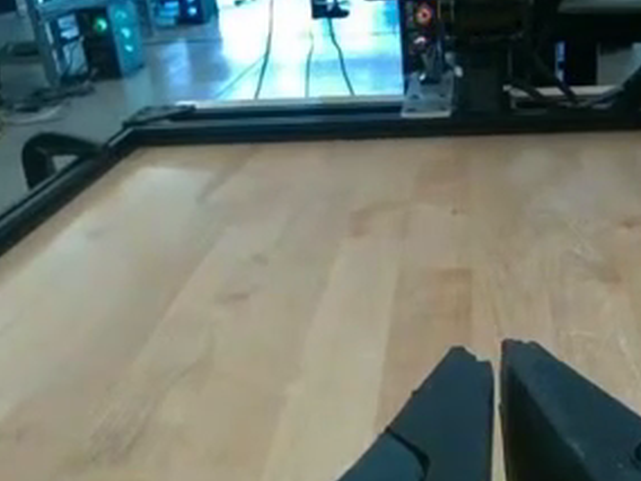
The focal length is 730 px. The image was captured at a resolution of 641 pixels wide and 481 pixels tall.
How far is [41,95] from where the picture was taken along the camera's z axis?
182.83 inches

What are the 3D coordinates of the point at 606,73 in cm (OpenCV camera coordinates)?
(42.6, -24.9, 104.2)

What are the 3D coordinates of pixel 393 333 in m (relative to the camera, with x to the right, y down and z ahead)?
(0.043, 0.053, 0.415)

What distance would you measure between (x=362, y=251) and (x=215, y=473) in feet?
0.721

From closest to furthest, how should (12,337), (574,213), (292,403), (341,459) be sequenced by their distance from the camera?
(341,459) → (292,403) → (12,337) → (574,213)

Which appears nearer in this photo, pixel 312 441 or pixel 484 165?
pixel 312 441

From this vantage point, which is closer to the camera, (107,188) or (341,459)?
(341,459)

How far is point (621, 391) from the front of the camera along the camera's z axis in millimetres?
340

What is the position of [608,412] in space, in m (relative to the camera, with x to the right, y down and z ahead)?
(0.031, 0.019, 0.076)

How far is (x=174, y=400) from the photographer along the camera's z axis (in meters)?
0.384

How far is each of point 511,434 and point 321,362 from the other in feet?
1.015

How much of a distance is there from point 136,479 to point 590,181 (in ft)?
1.373

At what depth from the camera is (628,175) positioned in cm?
58.6

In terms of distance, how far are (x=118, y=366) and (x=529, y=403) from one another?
36.5cm

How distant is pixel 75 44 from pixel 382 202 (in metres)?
4.820

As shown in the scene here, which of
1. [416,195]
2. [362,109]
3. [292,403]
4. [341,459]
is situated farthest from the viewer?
[362,109]

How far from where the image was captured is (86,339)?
1.475ft

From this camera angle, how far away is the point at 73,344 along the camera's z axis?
0.446 meters

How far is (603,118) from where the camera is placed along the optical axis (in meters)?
0.692

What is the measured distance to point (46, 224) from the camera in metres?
0.621

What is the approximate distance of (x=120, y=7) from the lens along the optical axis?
4.953 metres

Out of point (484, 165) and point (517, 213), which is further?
point (484, 165)

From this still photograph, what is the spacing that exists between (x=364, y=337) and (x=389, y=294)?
1.90 inches
